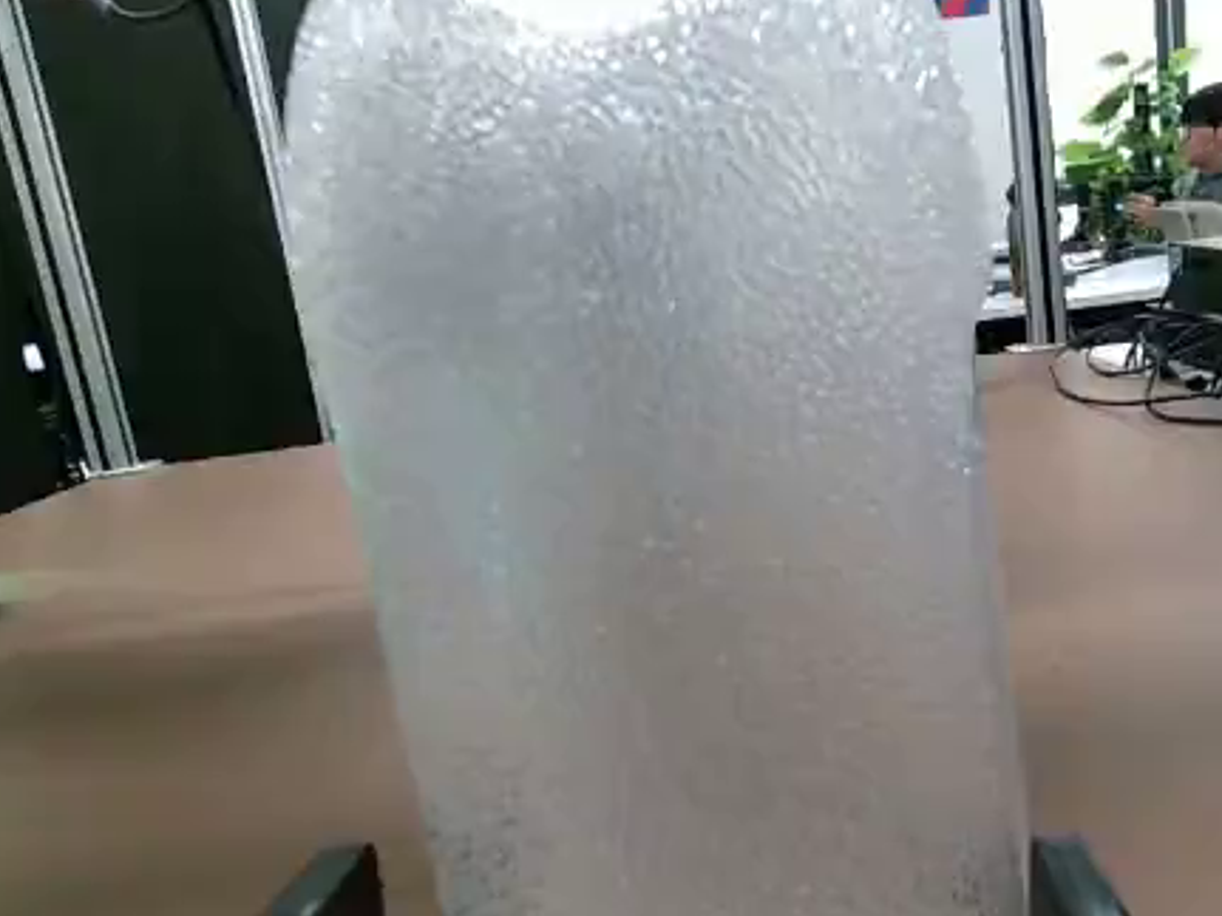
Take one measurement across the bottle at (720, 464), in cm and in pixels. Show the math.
Actual size: about 7.7 cm
Opposite edges: (352, 489), (980, 447)
Apparent size = sqrt((980 - 352)^2 + (489 - 447)^2) = 629 px
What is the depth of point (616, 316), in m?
0.115
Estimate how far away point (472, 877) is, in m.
0.138
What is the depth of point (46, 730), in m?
0.521
